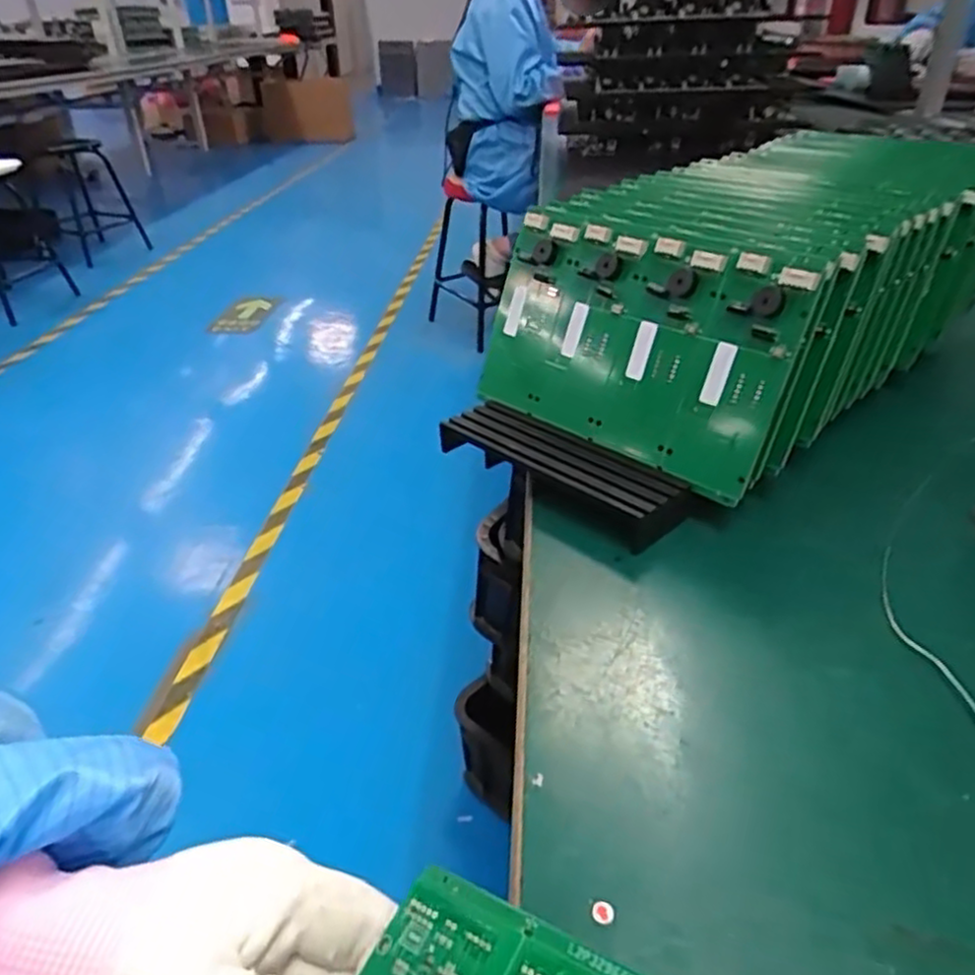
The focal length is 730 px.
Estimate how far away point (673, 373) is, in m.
0.389
